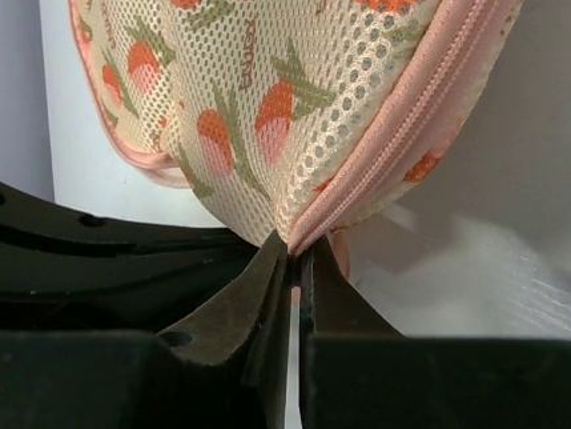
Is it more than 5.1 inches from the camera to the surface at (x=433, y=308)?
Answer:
Yes.
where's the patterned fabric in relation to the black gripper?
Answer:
its bottom corner is pinched between the gripper's fingertips.
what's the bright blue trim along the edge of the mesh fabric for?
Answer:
the trim on the mesh fabric is actually pink, not blue.
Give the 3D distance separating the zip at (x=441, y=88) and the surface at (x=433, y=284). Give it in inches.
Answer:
3.7 inches.
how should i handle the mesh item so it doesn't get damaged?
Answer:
gently, without snagging the mesh
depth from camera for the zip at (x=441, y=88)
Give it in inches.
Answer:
4.0 inches.
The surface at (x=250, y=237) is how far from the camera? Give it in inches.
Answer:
6.7 inches.
